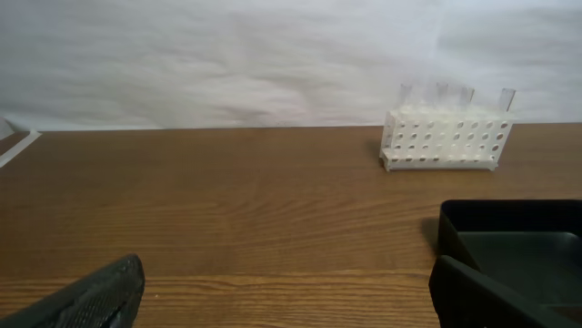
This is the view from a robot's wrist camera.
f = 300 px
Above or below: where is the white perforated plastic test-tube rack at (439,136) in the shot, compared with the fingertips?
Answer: Above
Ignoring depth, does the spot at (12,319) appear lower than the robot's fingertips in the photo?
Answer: Yes
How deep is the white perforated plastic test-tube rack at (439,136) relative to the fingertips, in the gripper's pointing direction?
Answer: 14.3 inches
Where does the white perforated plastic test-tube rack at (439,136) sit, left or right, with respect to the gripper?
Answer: Right
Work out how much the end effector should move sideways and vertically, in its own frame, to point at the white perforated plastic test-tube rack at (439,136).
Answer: 9.0 inches to the right and 3.5 inches down
